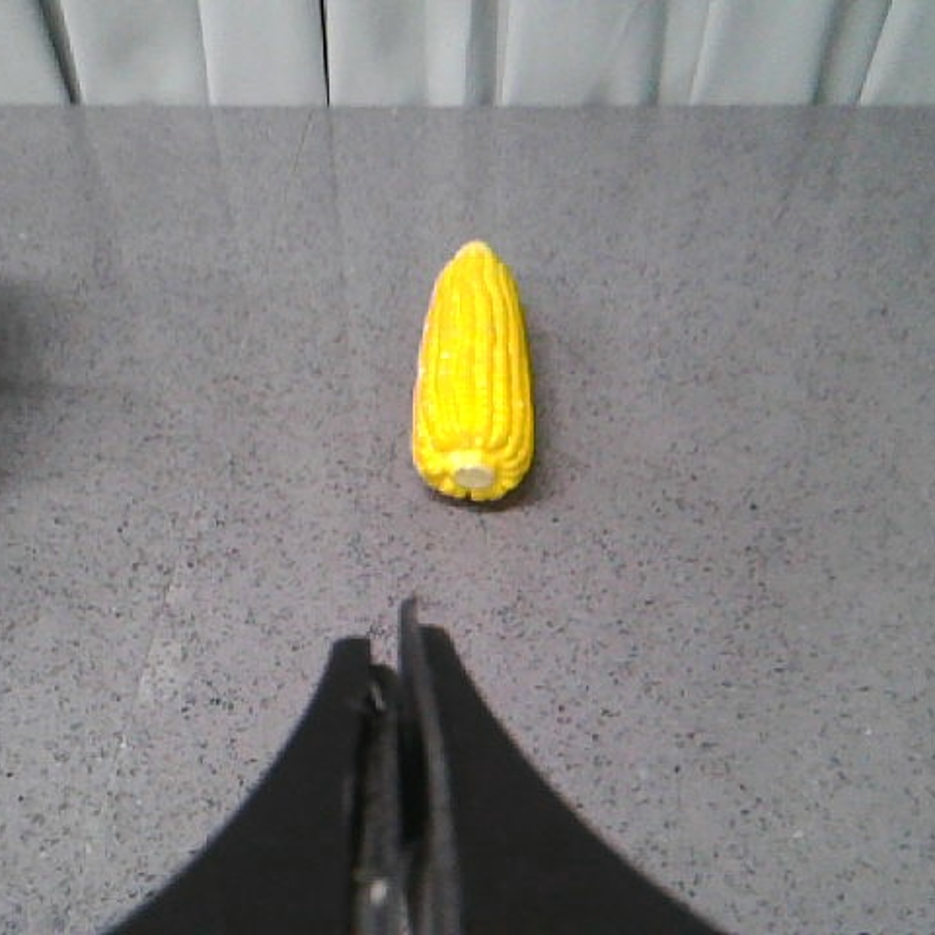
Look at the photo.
Query: What's the range from the camera to the corn at (470, 398) (cm)? Format: JSON
Result: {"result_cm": 39.6}
Query: How wide does the corn at (470, 398) measure (cm)? Format: JSON
Result: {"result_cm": 4.8}
